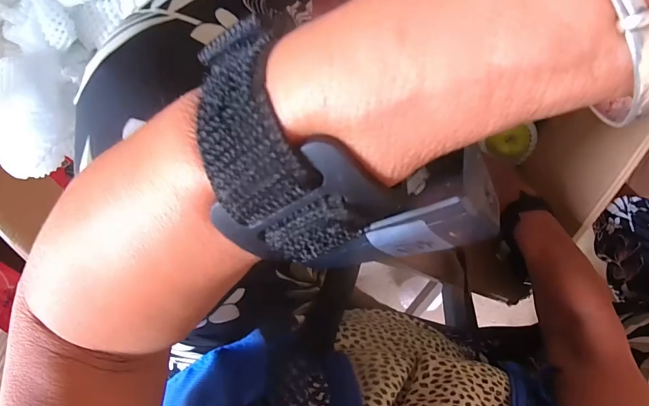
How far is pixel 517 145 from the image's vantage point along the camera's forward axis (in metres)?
0.55

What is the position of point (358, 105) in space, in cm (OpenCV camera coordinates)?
(0.5, -1.6, 7.1)

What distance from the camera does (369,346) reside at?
308 mm

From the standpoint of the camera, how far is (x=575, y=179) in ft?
1.41

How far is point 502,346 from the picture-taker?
1.198ft

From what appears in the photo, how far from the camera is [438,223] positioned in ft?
0.39

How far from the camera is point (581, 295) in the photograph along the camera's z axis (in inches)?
11.31

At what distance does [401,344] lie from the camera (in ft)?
1.03

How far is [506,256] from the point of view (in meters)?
0.46

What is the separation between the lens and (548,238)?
1.152 feet

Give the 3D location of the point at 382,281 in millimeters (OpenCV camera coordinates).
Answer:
(105, 147, 781)
